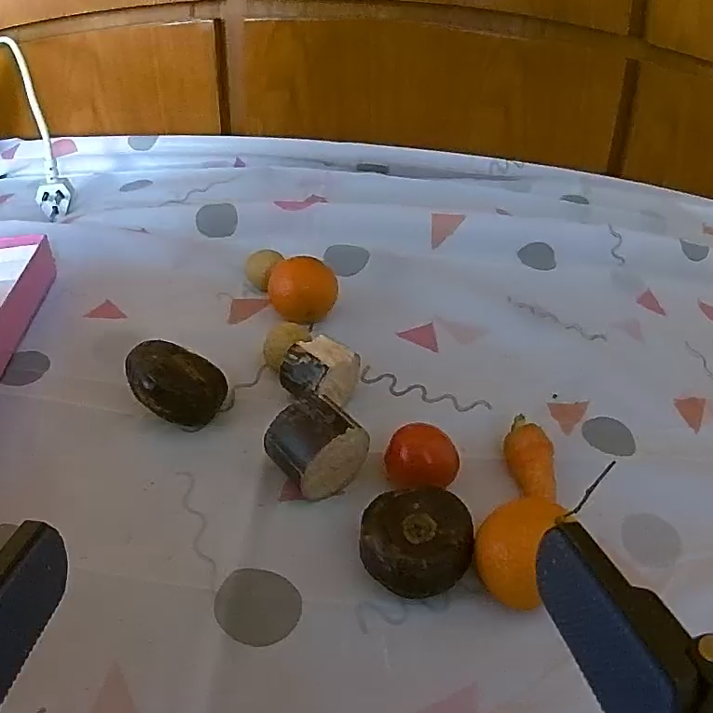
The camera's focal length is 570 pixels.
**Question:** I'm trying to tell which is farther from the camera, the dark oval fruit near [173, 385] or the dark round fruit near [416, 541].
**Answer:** the dark oval fruit

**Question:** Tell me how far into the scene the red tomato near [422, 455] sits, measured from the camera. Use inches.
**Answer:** 9 in

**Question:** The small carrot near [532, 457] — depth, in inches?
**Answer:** 9 in

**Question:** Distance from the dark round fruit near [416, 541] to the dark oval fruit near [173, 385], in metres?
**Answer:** 0.12 m

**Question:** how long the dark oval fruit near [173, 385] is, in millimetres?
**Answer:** 50 mm

